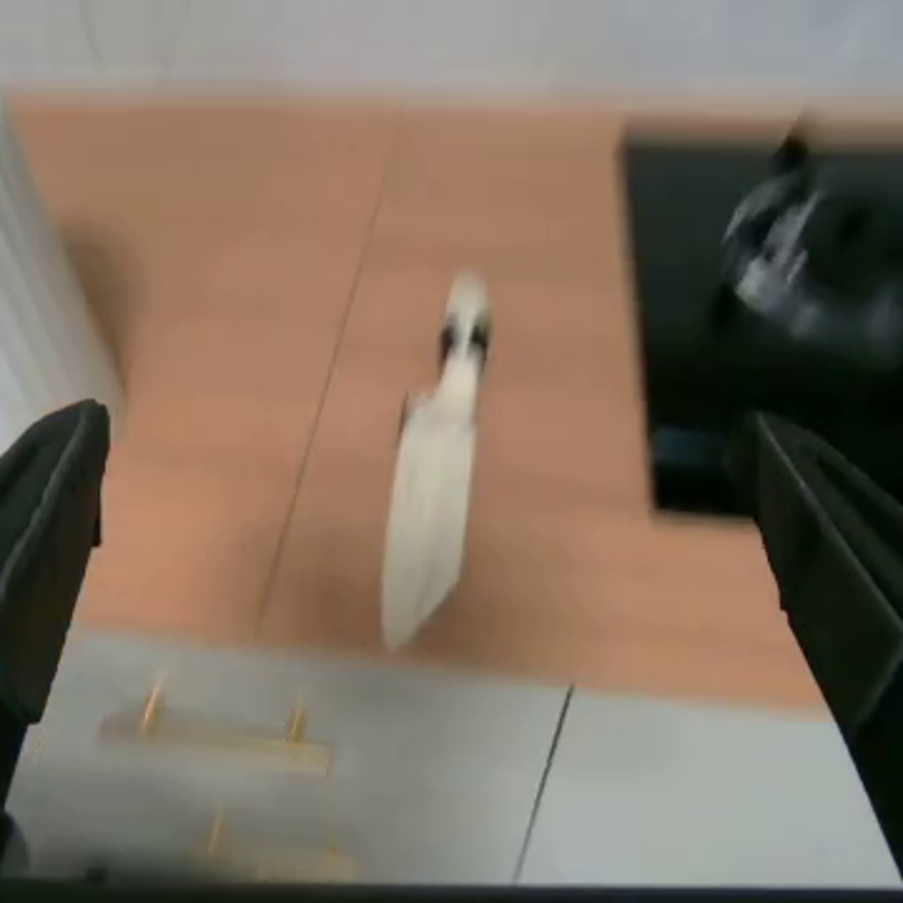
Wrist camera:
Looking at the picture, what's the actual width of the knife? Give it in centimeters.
roughly 4.4 cm
